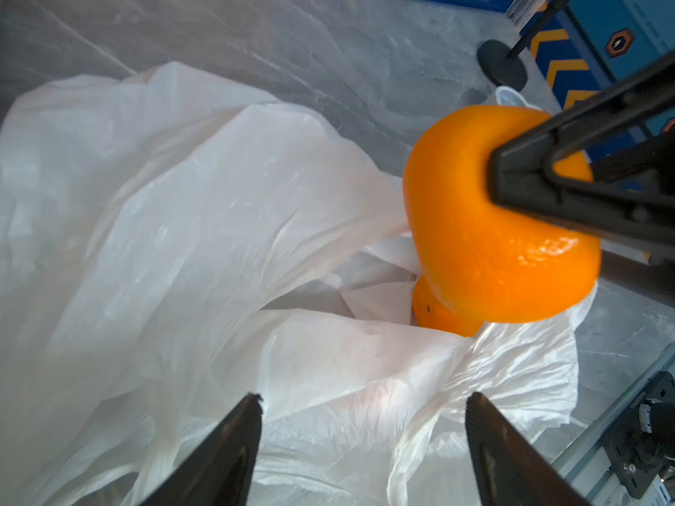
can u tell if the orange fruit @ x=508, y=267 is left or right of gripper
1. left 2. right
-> 2
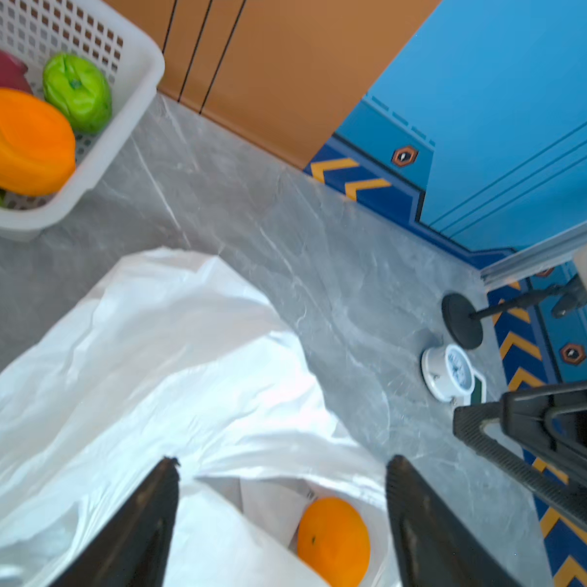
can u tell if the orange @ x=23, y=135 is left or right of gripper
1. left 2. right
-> 1
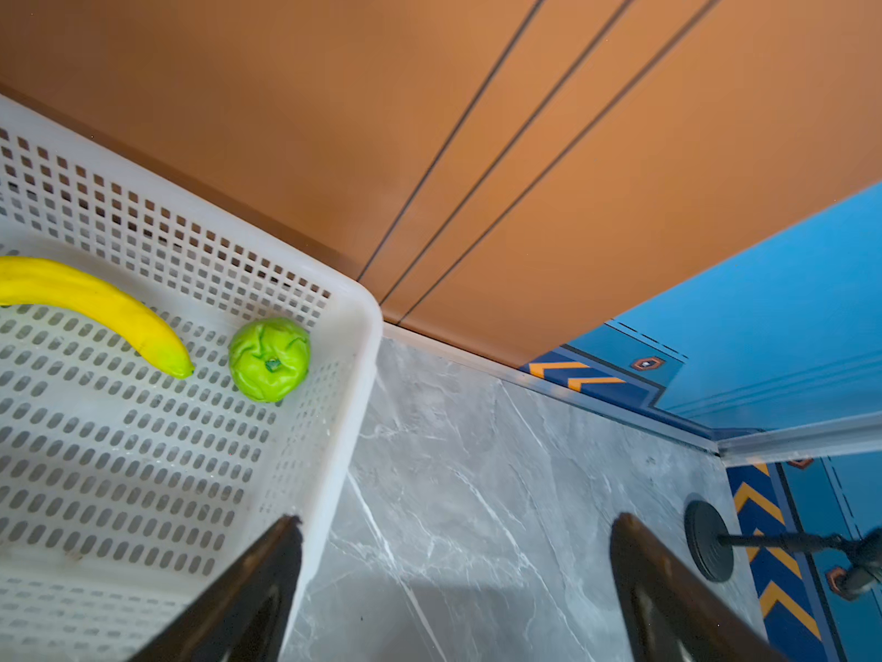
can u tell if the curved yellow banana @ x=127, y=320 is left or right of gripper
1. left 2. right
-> 1
